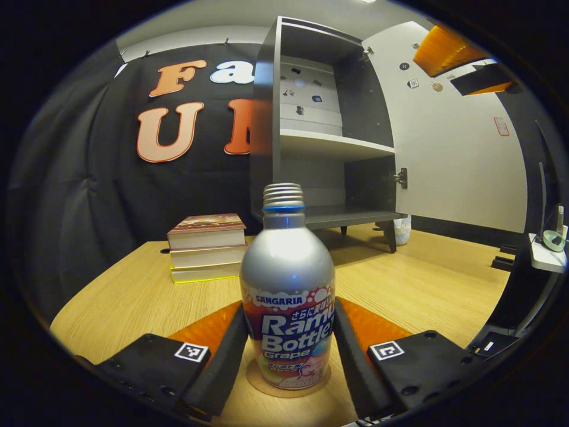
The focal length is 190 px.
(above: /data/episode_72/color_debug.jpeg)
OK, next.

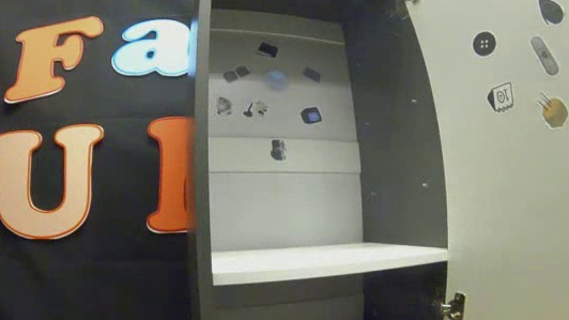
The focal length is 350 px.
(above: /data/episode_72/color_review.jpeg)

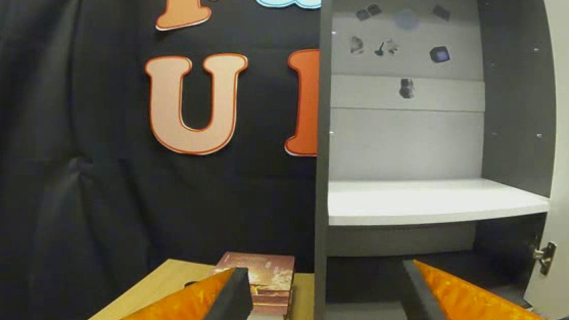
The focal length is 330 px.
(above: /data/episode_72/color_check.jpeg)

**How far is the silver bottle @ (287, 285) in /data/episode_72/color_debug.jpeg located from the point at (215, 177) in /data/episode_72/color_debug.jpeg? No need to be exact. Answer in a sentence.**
The distance from the silver bottle @ (287, 285) in /data/episode_72/color_debug.jpeg to the point at (215, 177) in /data/episode_72/color_debug.jpeg is 0.70 meters.

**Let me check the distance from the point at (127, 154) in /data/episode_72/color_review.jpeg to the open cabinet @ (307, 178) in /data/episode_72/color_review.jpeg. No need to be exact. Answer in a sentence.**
The point at (127, 154) in /data/episode_72/color_review.jpeg and the open cabinet @ (307, 178) in /data/episode_72/color_review.jpeg sit about 0.41 meters from each other.

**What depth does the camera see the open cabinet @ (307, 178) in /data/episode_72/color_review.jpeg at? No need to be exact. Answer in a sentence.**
The distance between the lens and the open cabinet @ (307, 178) in /data/episode_72/color_review.jpeg is 0.64 meters.

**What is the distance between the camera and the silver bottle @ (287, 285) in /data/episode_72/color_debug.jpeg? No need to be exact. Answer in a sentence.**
The range from the camera to the silver bottle @ (287, 285) in /data/episode_72/color_debug.jpeg is 0.09 meters.

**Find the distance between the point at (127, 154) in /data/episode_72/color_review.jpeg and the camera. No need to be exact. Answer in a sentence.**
From where the picture was taken, the point at (127, 154) in /data/episode_72/color_review.jpeg is about 0.74 meters away.

